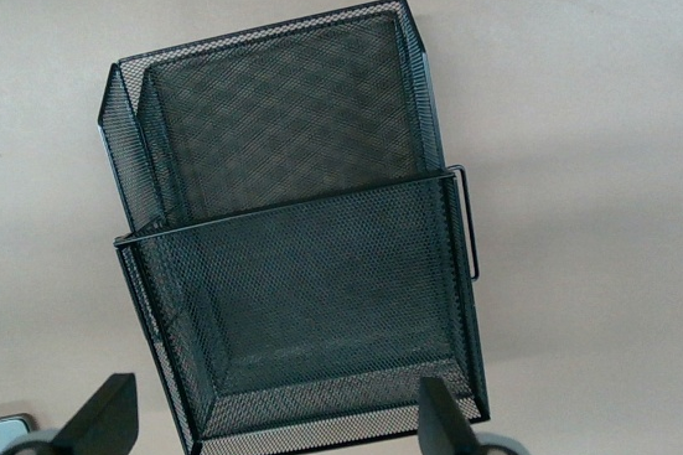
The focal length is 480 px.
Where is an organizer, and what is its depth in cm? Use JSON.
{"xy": [337, 270], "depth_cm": 49.8}
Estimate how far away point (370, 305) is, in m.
0.503
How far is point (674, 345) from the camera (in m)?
0.514
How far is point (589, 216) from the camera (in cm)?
48.5
